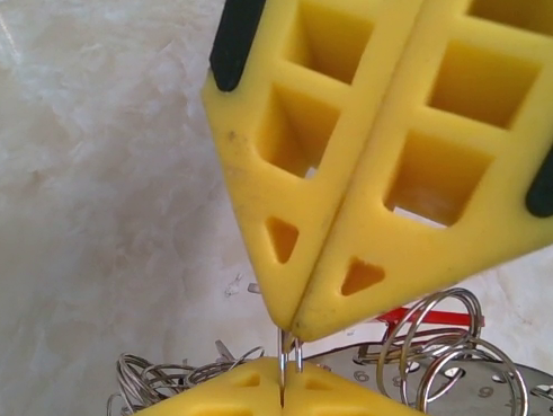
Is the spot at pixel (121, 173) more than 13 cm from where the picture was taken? Yep.
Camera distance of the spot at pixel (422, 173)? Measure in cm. I'd estimate 6.2 cm.
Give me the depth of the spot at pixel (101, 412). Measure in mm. Somewhere near 208 mm.
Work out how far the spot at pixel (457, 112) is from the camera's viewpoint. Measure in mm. The spot at pixel (457, 112) sits about 62 mm away.
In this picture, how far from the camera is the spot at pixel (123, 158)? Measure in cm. About 30.6 cm.
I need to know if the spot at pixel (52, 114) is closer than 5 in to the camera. Nope.
